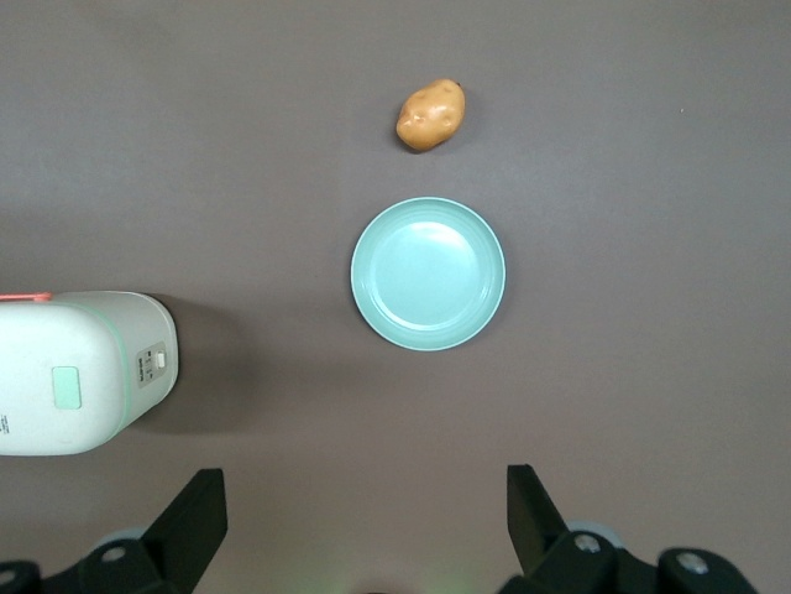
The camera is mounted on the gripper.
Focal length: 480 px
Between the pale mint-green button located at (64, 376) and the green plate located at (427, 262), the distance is 0.420 meters.
